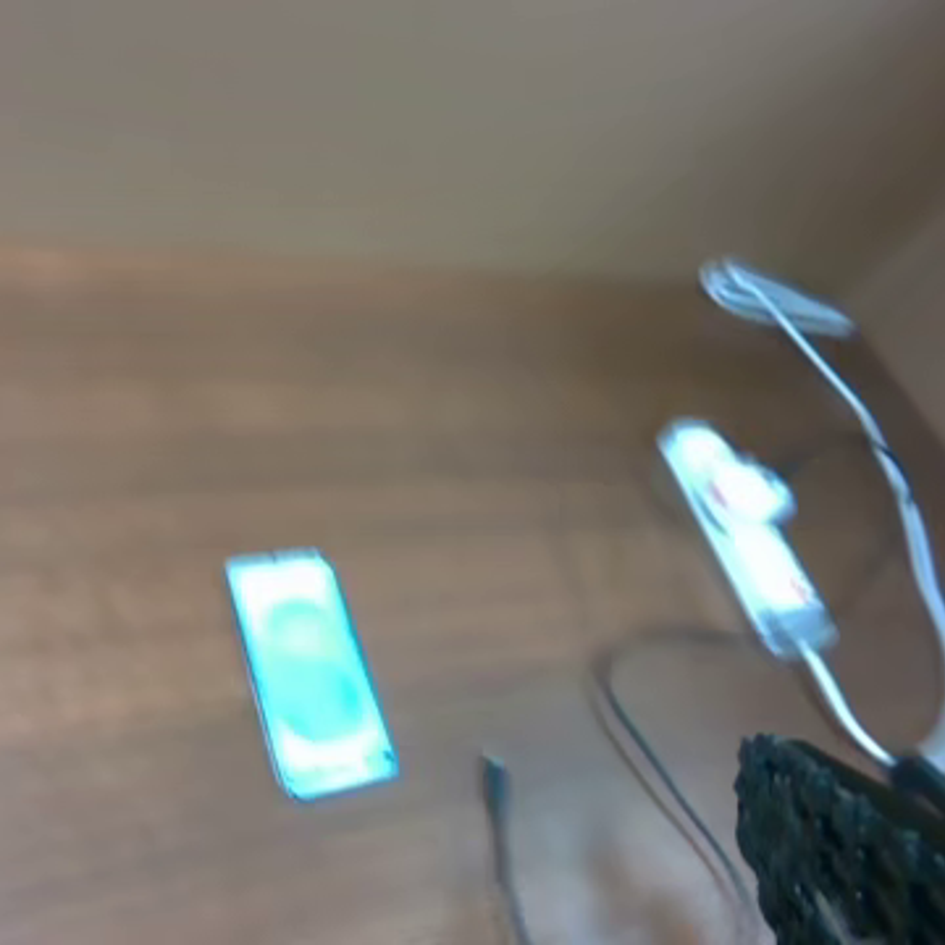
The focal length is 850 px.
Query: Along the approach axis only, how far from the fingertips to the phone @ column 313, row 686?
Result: 33.3cm
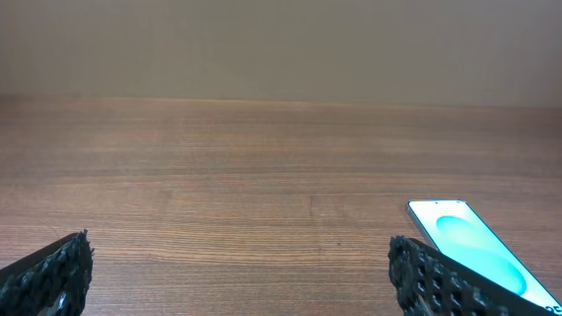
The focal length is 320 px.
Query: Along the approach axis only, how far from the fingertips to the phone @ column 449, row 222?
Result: 19.5cm
